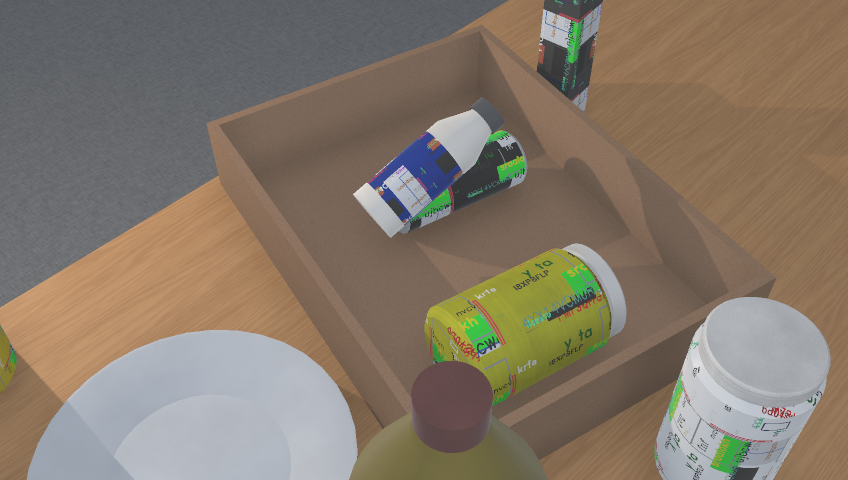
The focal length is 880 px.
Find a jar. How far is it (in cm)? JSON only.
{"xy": [530, 319], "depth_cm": 63.4}
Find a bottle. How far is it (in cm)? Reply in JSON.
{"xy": [428, 166], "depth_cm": 71.9}
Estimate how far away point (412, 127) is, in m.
0.91
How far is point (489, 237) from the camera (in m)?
0.80
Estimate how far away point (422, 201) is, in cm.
72.7
